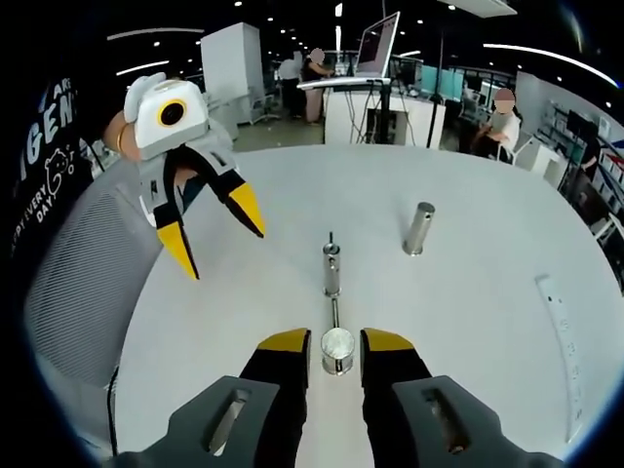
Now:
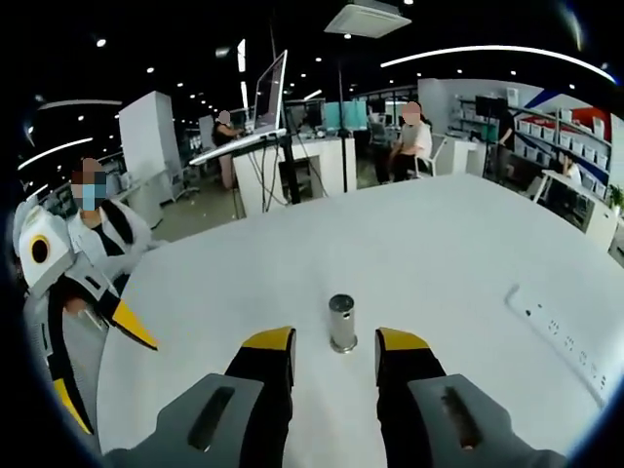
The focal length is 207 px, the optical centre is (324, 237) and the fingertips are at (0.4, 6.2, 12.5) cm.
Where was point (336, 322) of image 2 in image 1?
[416, 223]
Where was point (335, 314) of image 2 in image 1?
[419, 214]
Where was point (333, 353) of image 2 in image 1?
[403, 254]
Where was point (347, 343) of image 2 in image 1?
[416, 247]
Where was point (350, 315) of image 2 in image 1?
[429, 219]
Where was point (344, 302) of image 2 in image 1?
[427, 208]
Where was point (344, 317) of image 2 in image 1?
[426, 218]
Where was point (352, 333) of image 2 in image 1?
[422, 242]
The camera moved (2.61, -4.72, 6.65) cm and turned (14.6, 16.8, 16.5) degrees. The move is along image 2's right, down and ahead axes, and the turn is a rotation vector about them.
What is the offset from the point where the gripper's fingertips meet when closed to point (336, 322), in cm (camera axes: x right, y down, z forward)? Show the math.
In image 1: (416, 223)
Lens distortion: too large to triangulate
Depth ≈ 15.4 cm
Right of the camera ≈ 0.9 cm
Down from the camera ≈ 6.7 cm
Offset = (right, down, depth) - fingertips = (0.9, 6.7, 15.4) - (0.4, 6.2, 12.5) = (0.5, 0.5, 2.9) cm
Between the fingers? no
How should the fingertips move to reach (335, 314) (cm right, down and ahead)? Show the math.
In image 1: (419, 214)
Lens distortion: too large to triangulate
Depth ≈ 14.9 cm
Right of the camera ≈ 0.8 cm
Down from the camera ≈ 5.8 cm
Offset = (right, down, depth) - fingertips = (0.8, 5.8, 14.9) - (0.4, 6.2, 12.5) = (0.4, -0.4, 2.4) cm
Between the fingers? no
